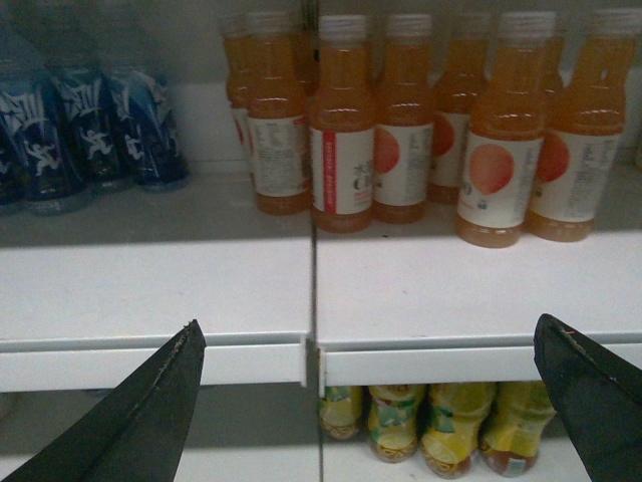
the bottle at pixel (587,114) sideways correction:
right by 0.211 m
